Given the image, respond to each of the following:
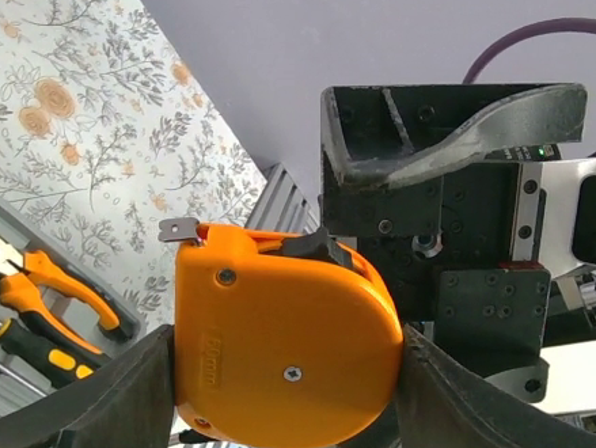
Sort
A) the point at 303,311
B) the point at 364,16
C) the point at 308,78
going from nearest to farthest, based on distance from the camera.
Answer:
the point at 303,311, the point at 364,16, the point at 308,78

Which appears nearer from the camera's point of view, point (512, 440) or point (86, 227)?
point (512, 440)

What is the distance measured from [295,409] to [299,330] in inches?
0.84

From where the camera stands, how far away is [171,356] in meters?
0.126

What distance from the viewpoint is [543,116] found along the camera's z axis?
196mm

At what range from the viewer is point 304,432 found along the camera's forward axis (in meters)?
0.129

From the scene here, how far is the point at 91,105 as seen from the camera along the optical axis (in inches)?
20.85

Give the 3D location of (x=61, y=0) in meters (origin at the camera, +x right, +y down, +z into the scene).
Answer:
(-0.240, -0.226, 0.551)

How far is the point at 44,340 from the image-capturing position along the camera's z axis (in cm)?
36.0

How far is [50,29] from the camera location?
52.2 cm

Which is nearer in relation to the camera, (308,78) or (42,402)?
(42,402)

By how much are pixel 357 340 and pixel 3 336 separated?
304mm

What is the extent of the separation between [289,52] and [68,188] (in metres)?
0.385

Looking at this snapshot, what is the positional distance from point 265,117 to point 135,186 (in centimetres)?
30.5

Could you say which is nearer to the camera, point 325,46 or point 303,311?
point 303,311

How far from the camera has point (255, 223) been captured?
707 millimetres

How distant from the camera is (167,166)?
1.950 ft

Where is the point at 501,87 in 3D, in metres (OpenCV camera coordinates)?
(0.077, -0.051, 0.203)

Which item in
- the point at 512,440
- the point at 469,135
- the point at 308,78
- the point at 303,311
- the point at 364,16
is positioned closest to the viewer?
the point at 512,440

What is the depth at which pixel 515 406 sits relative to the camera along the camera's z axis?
0.283ft

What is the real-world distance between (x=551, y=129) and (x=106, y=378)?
0.585 ft

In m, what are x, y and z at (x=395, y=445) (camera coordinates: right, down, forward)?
(0.033, 0.075, 0.172)

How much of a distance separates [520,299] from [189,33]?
631 mm
